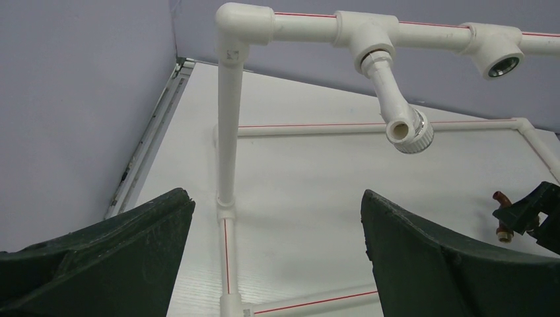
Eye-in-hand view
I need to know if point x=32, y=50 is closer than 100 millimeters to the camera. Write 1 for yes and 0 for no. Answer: 0
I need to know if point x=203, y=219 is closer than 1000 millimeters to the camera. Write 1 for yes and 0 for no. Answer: 1
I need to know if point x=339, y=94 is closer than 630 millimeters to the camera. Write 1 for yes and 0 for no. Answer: 0
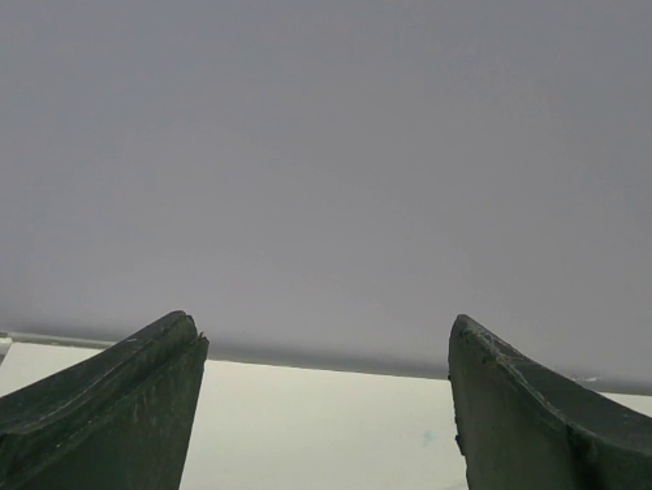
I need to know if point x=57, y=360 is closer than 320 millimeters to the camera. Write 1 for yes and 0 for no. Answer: 0
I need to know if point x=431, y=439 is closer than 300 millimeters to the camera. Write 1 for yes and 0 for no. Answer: 0
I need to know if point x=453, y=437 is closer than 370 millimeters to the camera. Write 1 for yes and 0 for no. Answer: 0
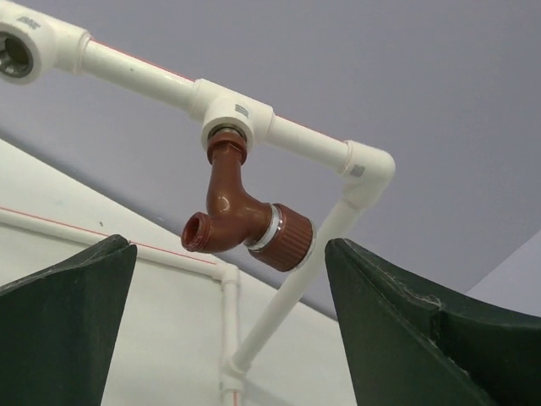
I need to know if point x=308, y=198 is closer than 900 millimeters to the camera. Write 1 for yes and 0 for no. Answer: 1
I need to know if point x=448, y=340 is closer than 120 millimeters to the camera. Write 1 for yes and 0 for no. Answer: 1
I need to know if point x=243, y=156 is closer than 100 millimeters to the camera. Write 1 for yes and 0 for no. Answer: 0
